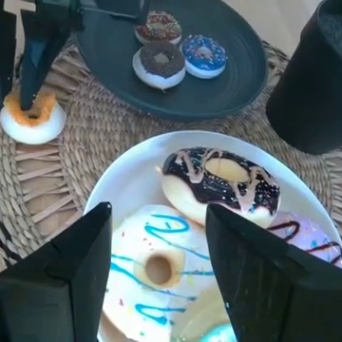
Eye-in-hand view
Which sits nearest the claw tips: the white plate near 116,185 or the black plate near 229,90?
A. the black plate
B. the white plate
B. the white plate
